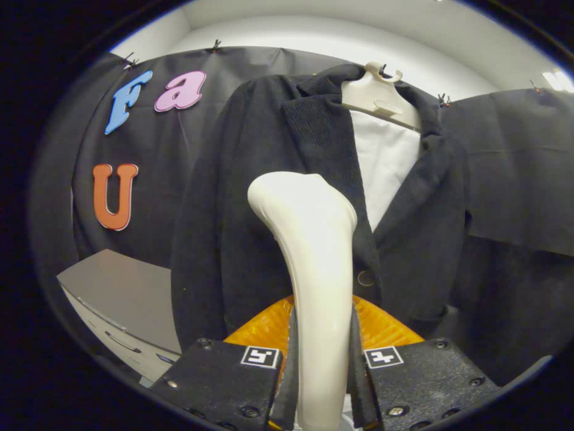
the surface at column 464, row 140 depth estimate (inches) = 21.7
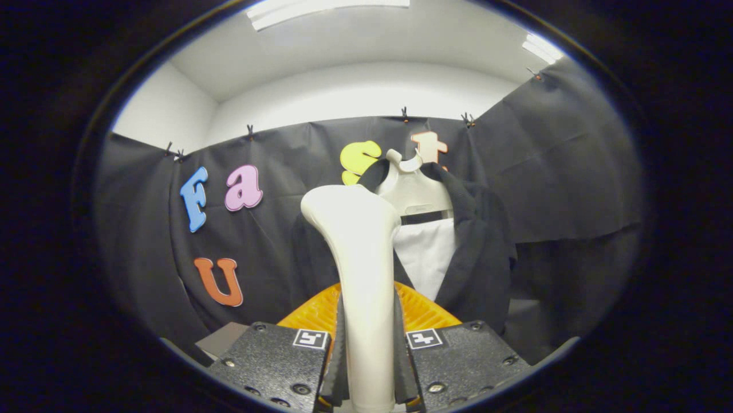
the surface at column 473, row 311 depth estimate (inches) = 8.3
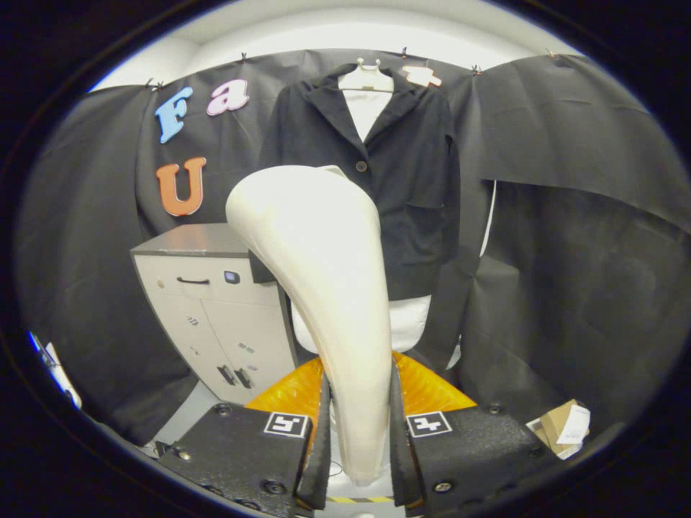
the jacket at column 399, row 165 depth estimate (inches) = 14.8
